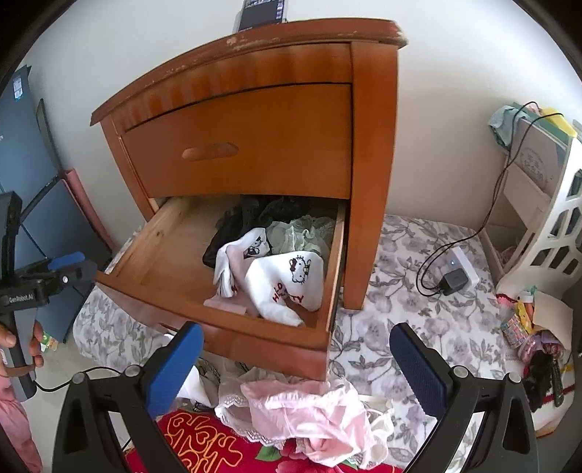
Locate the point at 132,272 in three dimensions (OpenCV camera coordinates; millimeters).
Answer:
(-287, 57, 329)

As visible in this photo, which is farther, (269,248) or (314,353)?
(269,248)

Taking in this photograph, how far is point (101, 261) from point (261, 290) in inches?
67.42

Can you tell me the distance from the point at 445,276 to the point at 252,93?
0.514m

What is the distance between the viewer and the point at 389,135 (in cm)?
20.4

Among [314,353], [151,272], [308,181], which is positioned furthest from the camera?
[151,272]

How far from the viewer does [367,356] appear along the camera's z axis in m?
0.366

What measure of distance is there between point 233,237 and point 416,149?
0.523m

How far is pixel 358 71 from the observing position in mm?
167

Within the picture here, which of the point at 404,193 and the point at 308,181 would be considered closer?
the point at 308,181

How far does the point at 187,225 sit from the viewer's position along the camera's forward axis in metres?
0.448

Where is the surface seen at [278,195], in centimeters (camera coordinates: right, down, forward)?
(-1.9, -6.0, 32.5)

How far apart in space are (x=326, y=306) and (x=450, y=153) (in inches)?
22.48

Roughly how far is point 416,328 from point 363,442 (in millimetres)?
265

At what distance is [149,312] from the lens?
9.29 inches

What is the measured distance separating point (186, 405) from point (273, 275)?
269mm

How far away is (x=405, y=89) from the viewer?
0.417 m

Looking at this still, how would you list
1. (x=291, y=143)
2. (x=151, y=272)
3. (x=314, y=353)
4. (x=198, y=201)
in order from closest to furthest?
1. (x=314, y=353)
2. (x=291, y=143)
3. (x=151, y=272)
4. (x=198, y=201)

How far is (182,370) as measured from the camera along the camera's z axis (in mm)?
77

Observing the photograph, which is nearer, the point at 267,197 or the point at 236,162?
the point at 236,162

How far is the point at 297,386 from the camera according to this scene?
0.238 metres

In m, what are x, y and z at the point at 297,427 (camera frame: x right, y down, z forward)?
(0.007, 0.216, 0.188)

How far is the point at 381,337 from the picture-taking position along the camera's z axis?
39.0cm
